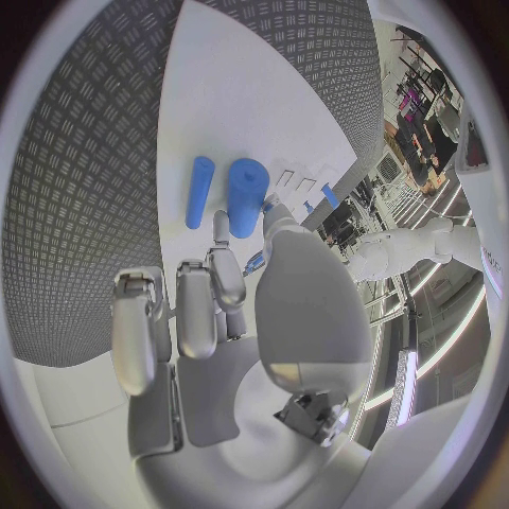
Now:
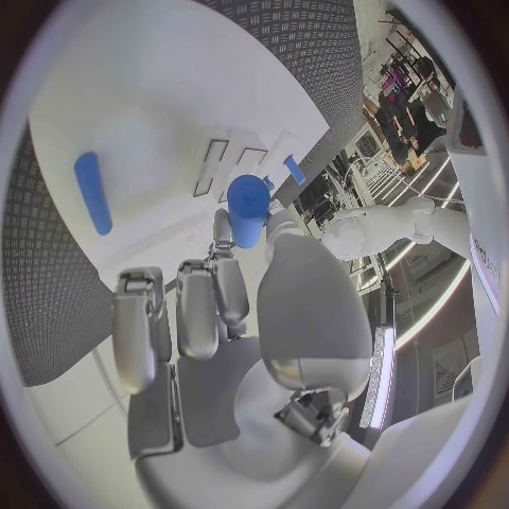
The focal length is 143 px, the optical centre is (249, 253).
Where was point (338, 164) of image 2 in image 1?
[361, 189]
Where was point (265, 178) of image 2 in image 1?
[306, 203]
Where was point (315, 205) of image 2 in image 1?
[338, 230]
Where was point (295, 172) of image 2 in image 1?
[330, 197]
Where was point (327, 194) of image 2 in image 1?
[350, 219]
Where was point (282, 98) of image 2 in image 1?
[327, 133]
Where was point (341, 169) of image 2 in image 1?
[364, 194]
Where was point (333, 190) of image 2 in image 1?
[356, 215]
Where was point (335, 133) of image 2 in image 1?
[360, 159]
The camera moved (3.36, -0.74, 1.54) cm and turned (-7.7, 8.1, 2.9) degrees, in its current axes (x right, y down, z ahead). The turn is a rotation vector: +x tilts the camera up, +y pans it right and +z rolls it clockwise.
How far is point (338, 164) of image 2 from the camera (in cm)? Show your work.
Same point in image 1: (361, 189)
Lens distortion: too large to triangulate
Estimated depth ≈ 60.9 cm
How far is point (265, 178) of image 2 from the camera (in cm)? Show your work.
Same point in image 1: (306, 203)
Lens distortion: too large to triangulate
Estimated depth ≈ 22.6 cm
